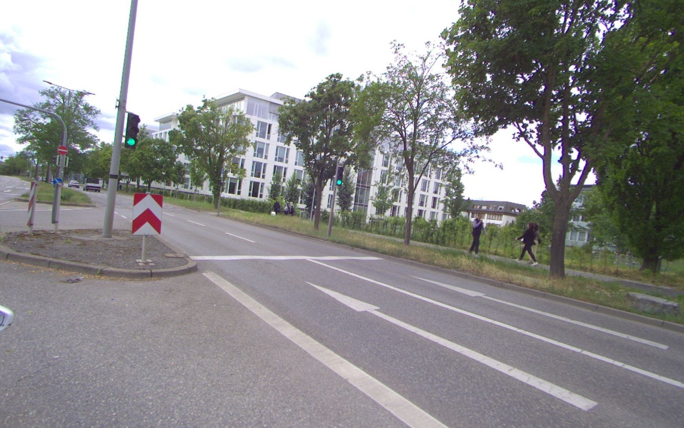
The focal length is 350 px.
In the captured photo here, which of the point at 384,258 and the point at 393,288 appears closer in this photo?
the point at 393,288

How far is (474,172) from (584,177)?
17.8 ft

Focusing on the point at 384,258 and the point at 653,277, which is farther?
the point at 653,277

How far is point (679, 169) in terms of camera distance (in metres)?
13.3

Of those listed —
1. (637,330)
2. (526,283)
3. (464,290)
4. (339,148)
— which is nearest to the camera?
(637,330)

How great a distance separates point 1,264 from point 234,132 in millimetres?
30836

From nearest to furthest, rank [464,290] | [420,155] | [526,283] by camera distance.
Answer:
[464,290], [526,283], [420,155]

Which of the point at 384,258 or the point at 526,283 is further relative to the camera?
the point at 384,258

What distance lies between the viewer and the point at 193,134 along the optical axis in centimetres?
3396

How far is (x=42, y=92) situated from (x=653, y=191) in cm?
5177

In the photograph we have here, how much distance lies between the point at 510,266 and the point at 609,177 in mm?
6016

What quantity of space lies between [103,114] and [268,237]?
1423 inches

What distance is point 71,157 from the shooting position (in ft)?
95.6

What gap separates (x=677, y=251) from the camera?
1305 cm

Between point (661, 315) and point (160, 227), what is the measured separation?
31.7 feet

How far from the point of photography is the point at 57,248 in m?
7.18

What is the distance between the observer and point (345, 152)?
2097 centimetres

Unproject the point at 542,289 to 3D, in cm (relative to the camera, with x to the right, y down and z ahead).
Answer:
(479, 152, 849)

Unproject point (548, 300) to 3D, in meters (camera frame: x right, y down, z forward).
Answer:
(4.60, 1.65, 7.87)

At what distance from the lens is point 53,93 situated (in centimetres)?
3850

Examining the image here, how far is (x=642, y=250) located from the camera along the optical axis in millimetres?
13838

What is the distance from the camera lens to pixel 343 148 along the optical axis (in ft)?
58.4

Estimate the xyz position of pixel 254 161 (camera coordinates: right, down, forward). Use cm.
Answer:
(-1609, -1080, 6378)
